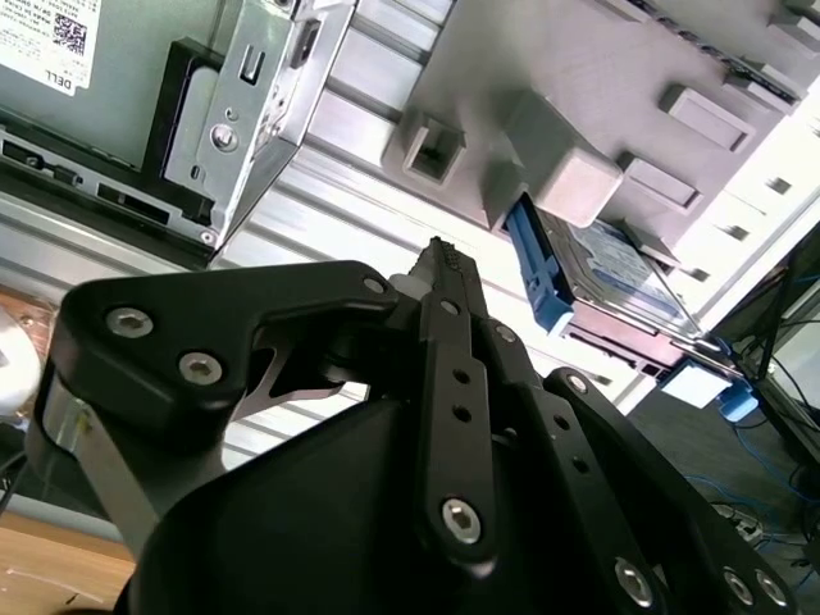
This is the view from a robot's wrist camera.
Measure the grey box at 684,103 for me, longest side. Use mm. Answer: 63 mm
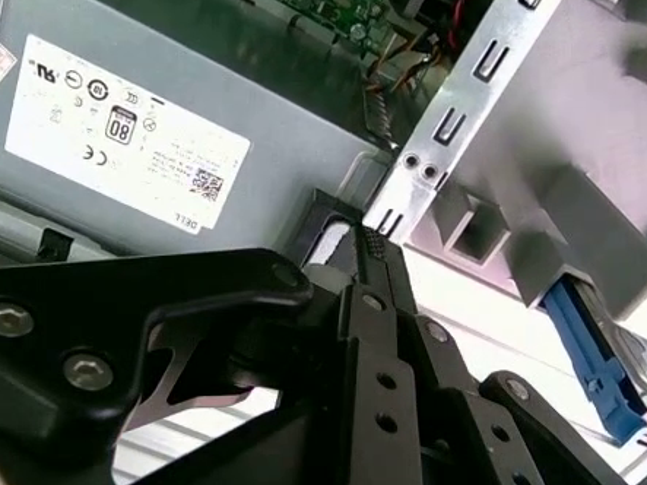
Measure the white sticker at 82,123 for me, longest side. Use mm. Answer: 77 mm
